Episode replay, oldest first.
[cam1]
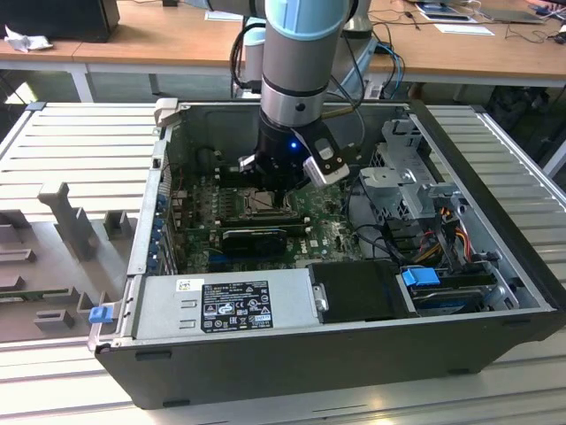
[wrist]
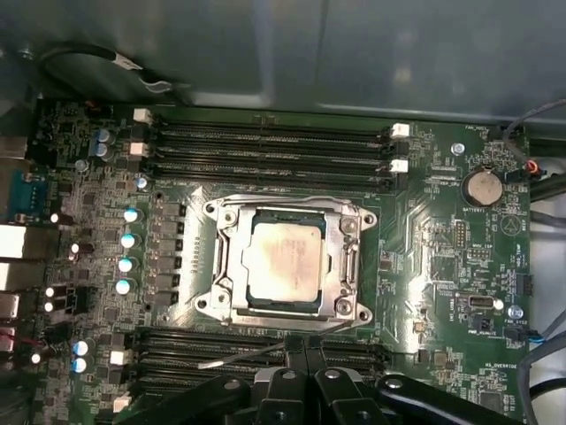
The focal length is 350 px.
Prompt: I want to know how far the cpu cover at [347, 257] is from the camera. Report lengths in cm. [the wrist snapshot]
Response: Approximately 20.0 centimeters

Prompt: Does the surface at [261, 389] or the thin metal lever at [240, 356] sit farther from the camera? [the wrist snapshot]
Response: The thin metal lever at [240, 356]

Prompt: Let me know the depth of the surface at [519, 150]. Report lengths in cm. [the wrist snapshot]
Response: Approximately 19.4 centimeters

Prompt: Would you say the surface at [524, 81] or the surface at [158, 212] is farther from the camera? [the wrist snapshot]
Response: The surface at [158, 212]

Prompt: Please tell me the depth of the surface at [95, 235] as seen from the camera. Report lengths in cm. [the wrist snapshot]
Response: Approximately 20.9 centimeters

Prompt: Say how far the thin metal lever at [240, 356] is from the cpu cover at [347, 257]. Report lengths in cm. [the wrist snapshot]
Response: Approximately 8.3 centimeters

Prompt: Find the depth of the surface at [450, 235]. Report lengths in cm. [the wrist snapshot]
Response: Approximately 20.6 centimeters

